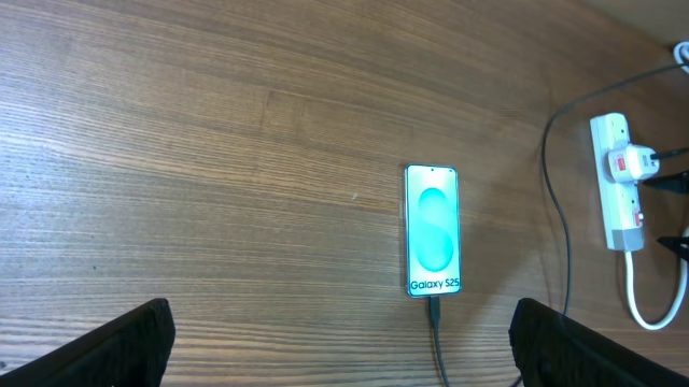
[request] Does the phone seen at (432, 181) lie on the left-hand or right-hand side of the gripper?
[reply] right
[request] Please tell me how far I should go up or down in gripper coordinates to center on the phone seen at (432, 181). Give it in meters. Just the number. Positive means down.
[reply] 0.090
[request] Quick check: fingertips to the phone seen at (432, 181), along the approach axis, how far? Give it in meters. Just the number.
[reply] 0.293
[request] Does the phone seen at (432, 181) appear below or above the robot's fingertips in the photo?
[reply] above
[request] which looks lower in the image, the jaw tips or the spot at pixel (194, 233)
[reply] the jaw tips
